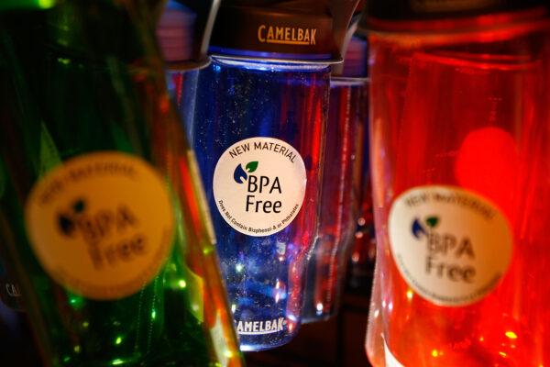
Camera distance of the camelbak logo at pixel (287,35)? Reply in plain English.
The camelbak logo at pixel (287,35) sits about 496 millimeters away.
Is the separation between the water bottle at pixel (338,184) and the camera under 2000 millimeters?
yes
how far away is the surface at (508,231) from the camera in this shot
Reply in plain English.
Roughly 467 millimeters from the viewpoint.
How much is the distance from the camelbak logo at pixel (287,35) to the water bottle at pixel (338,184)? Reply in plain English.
I get 182 millimeters.
